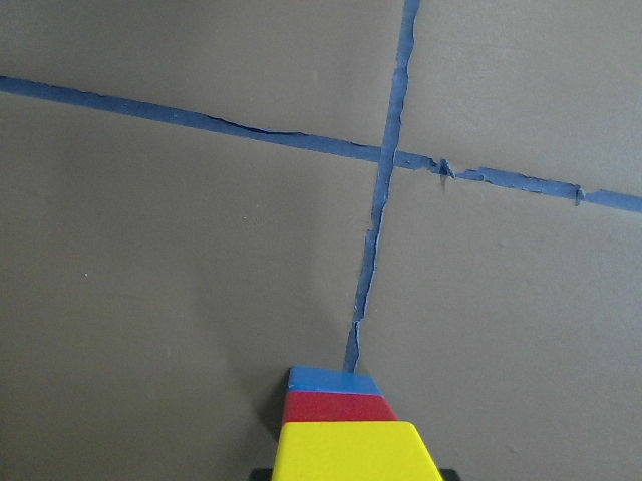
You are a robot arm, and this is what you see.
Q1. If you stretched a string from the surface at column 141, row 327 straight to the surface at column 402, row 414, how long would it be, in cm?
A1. 16.8 centimeters

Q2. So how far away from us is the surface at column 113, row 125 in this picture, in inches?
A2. 11.3 inches

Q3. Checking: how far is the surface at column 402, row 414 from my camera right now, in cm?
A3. 28.6 centimeters

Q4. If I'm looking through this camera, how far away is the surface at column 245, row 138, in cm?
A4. 29.1 centimeters

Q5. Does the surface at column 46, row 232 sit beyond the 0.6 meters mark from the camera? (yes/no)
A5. no

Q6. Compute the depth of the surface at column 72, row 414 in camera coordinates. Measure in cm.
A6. 27.7 centimeters

